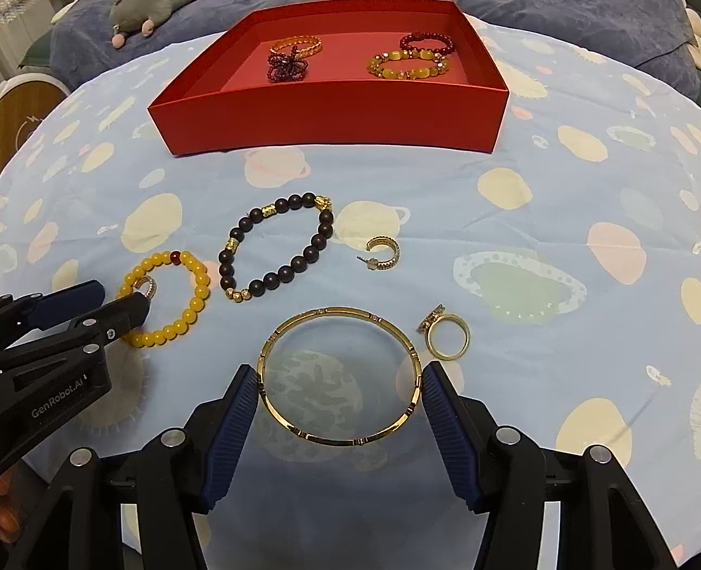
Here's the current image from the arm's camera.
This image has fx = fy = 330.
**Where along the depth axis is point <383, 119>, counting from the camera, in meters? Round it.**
0.19 m

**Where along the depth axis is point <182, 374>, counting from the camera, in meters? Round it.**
0.15 m

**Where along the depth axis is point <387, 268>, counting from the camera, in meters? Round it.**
0.16 m

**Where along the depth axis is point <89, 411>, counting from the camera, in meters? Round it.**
0.14 m

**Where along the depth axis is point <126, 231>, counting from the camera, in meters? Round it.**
0.20 m

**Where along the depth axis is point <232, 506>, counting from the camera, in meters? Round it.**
0.11 m

